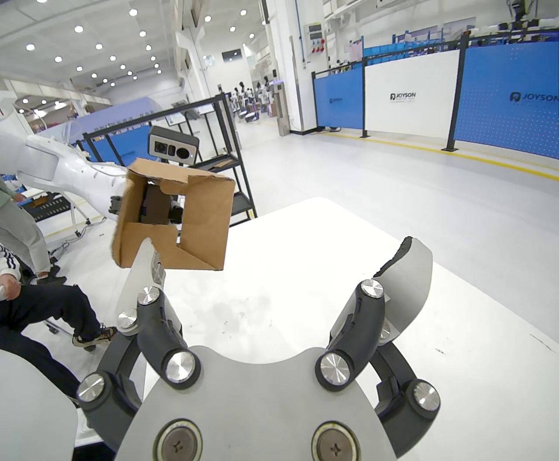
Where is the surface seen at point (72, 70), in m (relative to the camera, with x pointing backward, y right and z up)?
(-4.482, -4.256, 3.722)

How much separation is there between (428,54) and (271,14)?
2.920 m

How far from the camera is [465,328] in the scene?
0.299 meters

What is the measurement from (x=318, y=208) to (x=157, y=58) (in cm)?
657.8

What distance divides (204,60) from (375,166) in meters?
4.985

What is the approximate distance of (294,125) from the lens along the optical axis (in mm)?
4612

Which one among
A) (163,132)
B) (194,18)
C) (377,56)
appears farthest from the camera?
(194,18)

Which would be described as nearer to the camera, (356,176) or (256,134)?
(356,176)

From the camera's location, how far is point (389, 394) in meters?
0.071

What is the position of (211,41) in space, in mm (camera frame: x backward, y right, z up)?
(-4868, -1185, 4676)

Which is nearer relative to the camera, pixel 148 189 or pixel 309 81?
pixel 148 189

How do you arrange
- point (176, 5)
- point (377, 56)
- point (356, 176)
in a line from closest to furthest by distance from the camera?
point (356, 176) < point (377, 56) < point (176, 5)

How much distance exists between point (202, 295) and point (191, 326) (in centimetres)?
7.8

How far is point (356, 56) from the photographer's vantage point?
391.2cm

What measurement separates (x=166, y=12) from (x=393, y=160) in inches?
211.08

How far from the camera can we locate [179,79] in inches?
202.80

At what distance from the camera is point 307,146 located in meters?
3.847

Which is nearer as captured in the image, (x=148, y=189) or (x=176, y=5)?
(x=148, y=189)

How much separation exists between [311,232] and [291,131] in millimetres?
4866

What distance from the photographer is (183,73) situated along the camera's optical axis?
504.2 cm

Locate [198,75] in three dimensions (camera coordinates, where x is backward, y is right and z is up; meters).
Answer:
(-4.621, -1.413, 3.570)

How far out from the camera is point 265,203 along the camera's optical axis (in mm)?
2385

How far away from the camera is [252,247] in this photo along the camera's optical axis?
1.992ft
